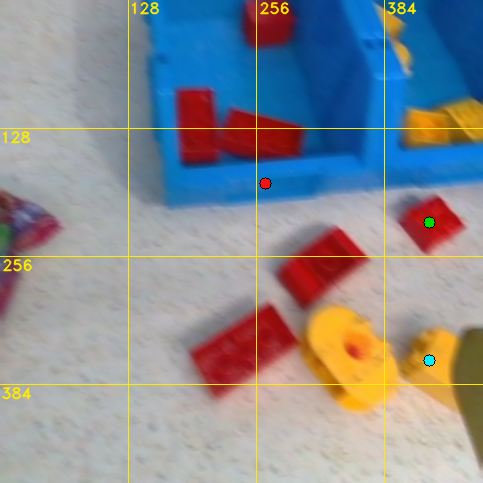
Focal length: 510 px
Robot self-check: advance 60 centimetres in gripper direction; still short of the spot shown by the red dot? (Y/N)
N.

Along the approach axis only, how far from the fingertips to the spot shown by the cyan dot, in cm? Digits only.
16.0

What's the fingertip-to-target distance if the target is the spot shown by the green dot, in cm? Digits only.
33.5

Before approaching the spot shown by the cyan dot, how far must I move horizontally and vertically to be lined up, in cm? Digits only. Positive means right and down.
+13.9, +17.6

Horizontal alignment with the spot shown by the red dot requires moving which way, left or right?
right

